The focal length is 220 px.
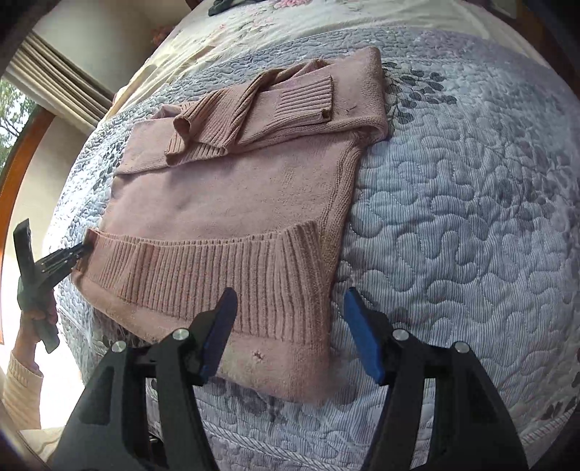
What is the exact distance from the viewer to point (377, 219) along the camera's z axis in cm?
16.5

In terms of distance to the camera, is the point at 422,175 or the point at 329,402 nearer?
the point at 329,402

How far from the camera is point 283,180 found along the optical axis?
213 millimetres

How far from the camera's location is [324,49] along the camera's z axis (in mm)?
292

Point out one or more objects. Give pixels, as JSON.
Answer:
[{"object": "wood-framed window", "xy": [14, 152]}]

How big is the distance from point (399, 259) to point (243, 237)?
0.442 ft

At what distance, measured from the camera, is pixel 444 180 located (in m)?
0.148

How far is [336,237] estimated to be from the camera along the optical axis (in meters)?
0.164

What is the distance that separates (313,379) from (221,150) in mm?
260

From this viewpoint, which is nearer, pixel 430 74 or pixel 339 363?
pixel 339 363

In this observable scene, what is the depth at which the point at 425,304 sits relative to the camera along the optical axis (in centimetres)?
13.4

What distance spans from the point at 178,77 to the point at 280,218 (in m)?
0.609

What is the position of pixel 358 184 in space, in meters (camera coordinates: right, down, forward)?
(0.058, -0.046, 0.182)

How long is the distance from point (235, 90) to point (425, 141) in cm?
28.8

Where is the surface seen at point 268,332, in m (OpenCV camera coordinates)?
(-0.016, 0.070, 0.154)

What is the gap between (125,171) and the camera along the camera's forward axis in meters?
0.331

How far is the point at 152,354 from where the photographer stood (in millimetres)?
65

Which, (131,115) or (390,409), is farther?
(131,115)
